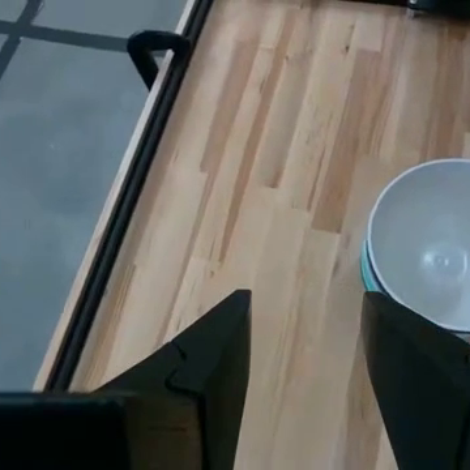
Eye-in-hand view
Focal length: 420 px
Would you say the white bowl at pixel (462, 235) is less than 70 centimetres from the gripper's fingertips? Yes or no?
yes
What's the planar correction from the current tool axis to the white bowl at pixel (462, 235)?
right 16.0 centimetres, down 7.4 centimetres
